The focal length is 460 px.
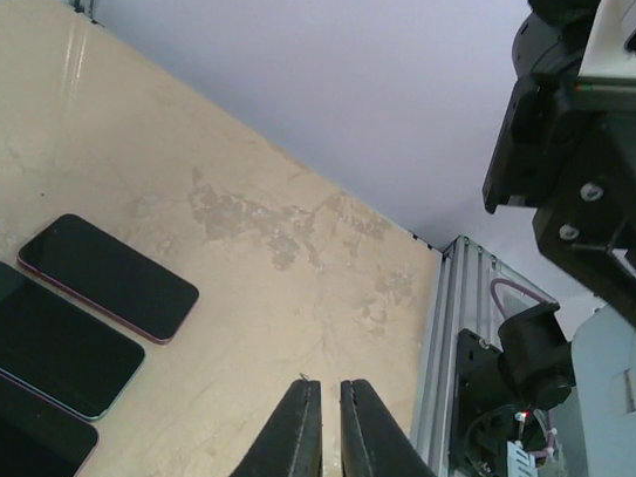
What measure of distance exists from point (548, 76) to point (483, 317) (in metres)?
0.549

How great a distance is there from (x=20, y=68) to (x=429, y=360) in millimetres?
596

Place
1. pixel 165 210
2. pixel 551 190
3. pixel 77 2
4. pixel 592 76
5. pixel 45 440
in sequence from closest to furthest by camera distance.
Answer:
pixel 592 76 < pixel 551 190 < pixel 45 440 < pixel 165 210 < pixel 77 2

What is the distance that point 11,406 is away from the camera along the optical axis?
1.008 feet

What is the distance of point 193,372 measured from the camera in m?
0.395

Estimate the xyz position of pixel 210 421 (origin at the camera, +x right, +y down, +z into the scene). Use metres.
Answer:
(-0.089, 0.150, 0.374)

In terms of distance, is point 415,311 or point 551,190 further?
point 415,311

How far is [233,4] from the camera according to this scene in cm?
67.5

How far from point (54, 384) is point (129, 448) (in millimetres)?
71

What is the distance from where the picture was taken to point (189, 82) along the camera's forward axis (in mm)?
758

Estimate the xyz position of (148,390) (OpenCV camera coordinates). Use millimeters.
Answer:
(-136, 122, 366)

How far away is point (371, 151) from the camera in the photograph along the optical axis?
742 mm

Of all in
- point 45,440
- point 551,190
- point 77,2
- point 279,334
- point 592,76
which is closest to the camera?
point 592,76

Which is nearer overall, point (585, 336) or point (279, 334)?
point (585, 336)

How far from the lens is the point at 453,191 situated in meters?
0.749

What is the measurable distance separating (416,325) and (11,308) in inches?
17.02

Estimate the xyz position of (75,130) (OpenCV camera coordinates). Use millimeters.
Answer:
(-273, -121, 517)

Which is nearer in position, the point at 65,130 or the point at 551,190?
the point at 551,190

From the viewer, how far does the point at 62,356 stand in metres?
0.344

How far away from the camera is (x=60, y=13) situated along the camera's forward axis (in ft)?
2.139

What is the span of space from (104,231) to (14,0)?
0.414 meters

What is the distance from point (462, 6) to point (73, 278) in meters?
0.563

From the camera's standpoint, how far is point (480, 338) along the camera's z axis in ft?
2.025
